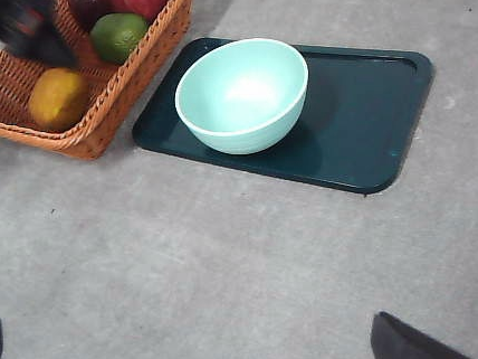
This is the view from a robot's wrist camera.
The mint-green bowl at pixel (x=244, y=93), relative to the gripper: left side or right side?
right
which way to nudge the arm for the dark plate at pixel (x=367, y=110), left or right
right
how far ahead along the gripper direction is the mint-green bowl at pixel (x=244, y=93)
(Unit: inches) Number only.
16.0
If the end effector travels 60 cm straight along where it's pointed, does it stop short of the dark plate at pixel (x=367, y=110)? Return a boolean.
false
